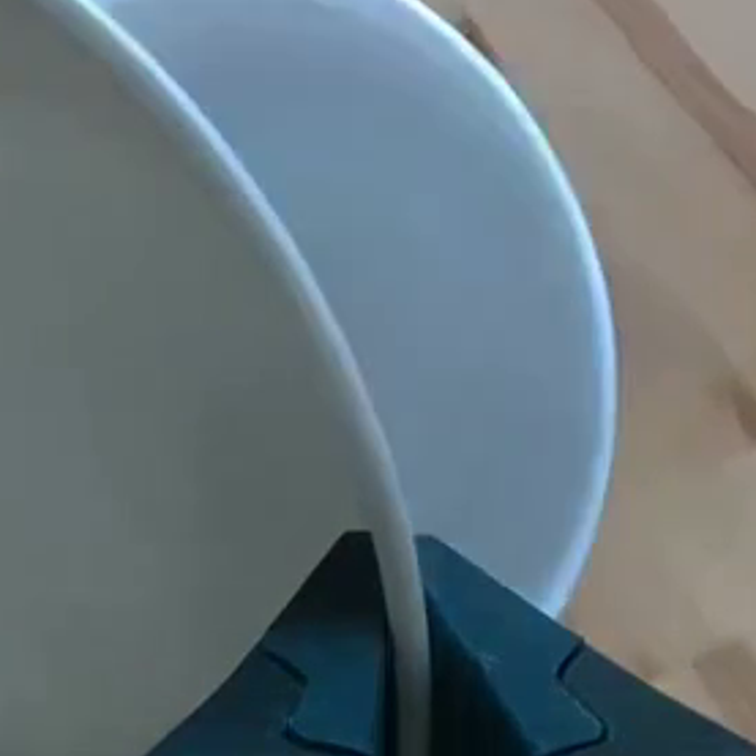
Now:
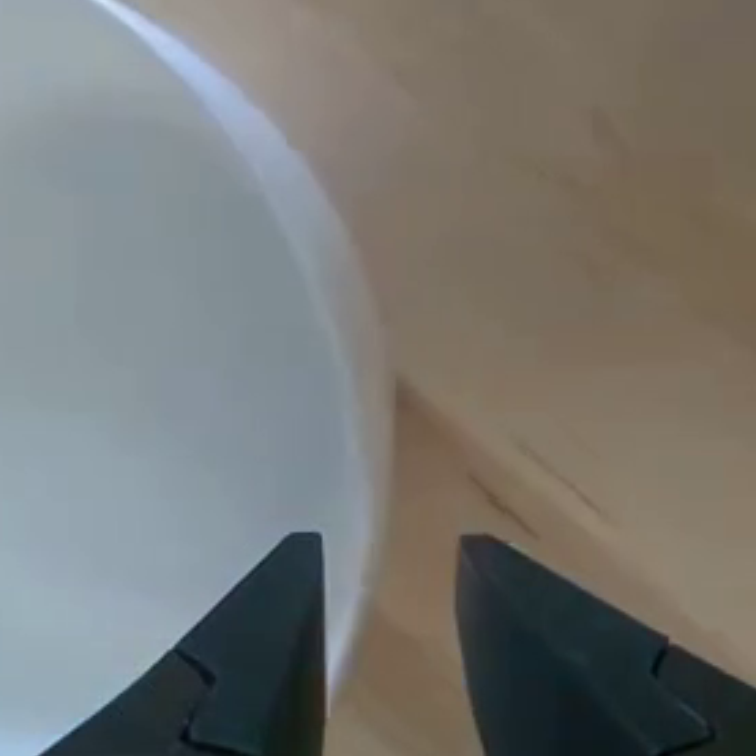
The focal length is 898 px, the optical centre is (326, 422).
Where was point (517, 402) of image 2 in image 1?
out of view
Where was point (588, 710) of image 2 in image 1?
on the gripper
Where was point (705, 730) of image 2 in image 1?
on the gripper
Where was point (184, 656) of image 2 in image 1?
on the gripper
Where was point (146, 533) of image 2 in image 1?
out of view
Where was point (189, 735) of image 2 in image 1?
on the gripper
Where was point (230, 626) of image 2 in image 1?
on the gripper
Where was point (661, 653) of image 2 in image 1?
on the gripper
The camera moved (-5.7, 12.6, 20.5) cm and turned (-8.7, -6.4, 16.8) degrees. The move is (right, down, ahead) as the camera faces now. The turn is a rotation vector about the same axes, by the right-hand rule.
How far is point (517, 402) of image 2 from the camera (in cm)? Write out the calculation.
In image 1: out of view, so can't triangulate
Depth by eye ≈ 17.0 cm
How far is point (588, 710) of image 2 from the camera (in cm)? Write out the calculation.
In image 1: it moves with the camera, so can't triangulate
Depth by eye ≈ 7.1 cm
